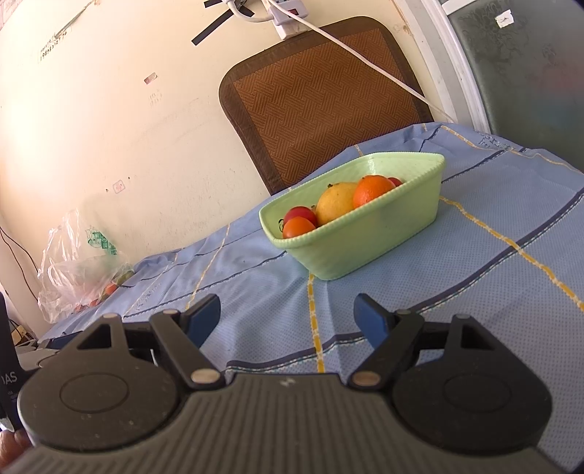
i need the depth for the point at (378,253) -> 21.8 centimeters from the camera.
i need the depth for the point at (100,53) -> 42.9 centimeters from the camera.
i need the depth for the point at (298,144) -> 51.0 centimeters from the camera.
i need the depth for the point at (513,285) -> 11.9 centimeters from the camera.
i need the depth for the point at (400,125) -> 49.4 centimeters from the camera.
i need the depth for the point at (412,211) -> 20.6 centimeters from the camera.
